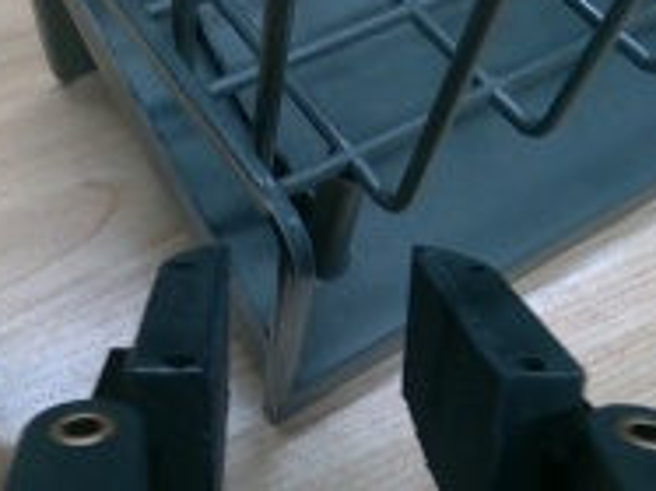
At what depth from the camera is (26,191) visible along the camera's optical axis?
152 millimetres

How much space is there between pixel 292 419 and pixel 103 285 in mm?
45

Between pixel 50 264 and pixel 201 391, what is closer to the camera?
pixel 201 391

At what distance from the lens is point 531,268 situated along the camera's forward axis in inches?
6.23

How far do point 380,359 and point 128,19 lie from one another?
0.074 metres

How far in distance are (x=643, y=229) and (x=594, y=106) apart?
0.029m

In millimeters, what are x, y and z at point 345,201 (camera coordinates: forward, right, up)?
(100, 2, 6)

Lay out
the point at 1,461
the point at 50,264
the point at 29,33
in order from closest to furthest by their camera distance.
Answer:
the point at 1,461 < the point at 50,264 < the point at 29,33

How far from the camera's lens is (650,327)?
0.521ft

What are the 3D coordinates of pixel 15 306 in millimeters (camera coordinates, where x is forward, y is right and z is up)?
(139, -60, -12)

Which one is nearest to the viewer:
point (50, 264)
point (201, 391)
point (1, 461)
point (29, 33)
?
point (201, 391)

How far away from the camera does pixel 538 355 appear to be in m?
0.075

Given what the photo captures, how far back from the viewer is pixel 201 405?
0.071 metres

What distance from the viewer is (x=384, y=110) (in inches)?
5.46

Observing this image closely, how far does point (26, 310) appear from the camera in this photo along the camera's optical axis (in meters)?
0.139

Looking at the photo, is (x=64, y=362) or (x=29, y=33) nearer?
(x=64, y=362)

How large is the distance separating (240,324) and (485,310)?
0.065 meters

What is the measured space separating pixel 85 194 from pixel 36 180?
11 millimetres

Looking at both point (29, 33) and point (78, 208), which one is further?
point (29, 33)

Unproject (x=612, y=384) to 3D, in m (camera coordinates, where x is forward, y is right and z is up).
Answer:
(0.151, 0.054, -0.027)

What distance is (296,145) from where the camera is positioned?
128mm

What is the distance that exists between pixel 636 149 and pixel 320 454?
9.1 cm

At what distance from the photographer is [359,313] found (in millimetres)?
126
